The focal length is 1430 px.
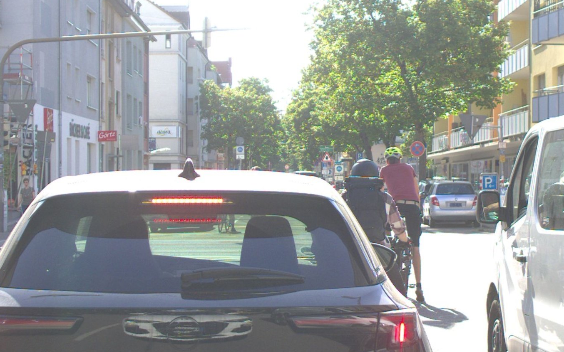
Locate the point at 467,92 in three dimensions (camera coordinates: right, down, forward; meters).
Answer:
(7.89, -3.52, 60.67)

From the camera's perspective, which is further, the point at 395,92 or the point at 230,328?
the point at 395,92

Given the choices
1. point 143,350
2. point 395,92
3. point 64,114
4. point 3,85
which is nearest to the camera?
point 143,350

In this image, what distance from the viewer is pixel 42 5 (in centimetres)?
4697

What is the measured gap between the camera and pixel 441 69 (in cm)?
5302

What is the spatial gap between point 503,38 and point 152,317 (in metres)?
54.3

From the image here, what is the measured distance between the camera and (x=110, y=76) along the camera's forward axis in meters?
62.8

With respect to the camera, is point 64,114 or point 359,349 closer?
point 359,349

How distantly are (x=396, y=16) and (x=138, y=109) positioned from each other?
23595 mm

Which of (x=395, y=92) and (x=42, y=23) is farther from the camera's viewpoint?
(x=395, y=92)

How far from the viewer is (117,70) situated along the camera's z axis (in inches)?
2608

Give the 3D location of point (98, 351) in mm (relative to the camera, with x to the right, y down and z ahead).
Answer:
(-581, 554, 4524)

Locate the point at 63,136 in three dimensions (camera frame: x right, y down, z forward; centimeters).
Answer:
(-705, -128, 4618)

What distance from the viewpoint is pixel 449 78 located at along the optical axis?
58026mm

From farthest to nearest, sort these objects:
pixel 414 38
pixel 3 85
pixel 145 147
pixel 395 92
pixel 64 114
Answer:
pixel 145 147 → pixel 395 92 → pixel 414 38 → pixel 64 114 → pixel 3 85

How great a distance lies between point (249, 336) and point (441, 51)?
4831 centimetres

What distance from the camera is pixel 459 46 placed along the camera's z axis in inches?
2072

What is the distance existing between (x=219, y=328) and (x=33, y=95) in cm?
4333

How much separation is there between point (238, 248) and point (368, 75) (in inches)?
2134

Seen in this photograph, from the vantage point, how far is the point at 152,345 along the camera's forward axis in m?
4.59

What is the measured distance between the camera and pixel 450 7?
5349 centimetres

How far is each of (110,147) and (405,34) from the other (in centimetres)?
1547

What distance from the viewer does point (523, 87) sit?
5874 centimetres
